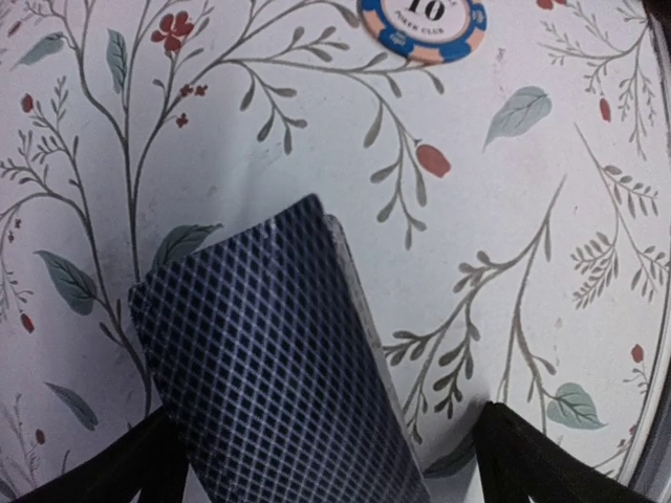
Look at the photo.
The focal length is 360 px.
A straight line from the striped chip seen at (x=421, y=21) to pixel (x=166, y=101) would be 0.08 m long.
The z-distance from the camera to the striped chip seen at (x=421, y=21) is 0.09 m.
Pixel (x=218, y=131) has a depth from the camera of 0.09 m.
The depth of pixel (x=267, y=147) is 0.09 m.
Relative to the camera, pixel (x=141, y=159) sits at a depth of 0.09 m.
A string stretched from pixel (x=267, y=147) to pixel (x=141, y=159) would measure 0.04 m.
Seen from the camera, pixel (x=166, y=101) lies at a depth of 0.09 m.
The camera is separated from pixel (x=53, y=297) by 0.10 m.
